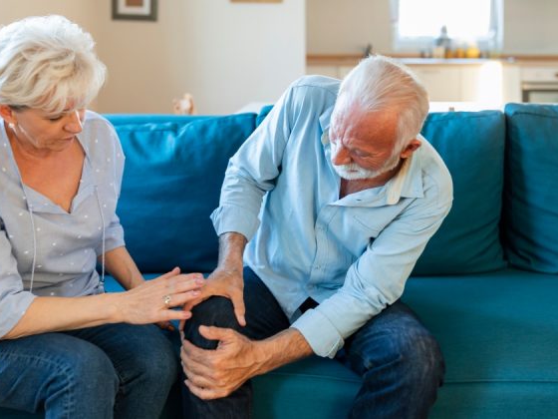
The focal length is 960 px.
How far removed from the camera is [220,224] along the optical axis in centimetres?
218

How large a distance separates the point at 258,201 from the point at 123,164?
32 centimetres

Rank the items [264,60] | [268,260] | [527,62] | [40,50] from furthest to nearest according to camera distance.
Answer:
[527,62]
[264,60]
[268,260]
[40,50]

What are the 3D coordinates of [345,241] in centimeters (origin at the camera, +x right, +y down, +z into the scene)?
(15, 7, 214)

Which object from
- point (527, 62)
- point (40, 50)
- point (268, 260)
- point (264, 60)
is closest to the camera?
point (40, 50)

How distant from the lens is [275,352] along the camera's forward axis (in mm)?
1939

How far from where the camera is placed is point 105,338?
6.46 feet

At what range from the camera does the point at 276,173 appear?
87.7 inches

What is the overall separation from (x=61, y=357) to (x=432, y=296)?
0.96 metres

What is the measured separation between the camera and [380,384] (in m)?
1.89

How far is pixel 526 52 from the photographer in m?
8.30

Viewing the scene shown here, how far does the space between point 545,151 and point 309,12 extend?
6013mm

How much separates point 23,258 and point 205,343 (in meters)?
0.40

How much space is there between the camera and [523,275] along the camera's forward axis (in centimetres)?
256

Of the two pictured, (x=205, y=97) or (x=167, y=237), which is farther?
(x=205, y=97)

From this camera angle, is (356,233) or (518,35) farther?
(518,35)

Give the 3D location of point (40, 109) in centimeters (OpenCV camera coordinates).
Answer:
(-45, -19, 182)

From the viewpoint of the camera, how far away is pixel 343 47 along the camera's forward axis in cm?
839

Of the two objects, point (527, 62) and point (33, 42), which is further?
point (527, 62)

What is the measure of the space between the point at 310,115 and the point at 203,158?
0.46 meters

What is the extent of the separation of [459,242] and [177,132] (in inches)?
31.9

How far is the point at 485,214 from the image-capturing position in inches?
101

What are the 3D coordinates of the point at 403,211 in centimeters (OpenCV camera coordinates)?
(27, 1, 209)
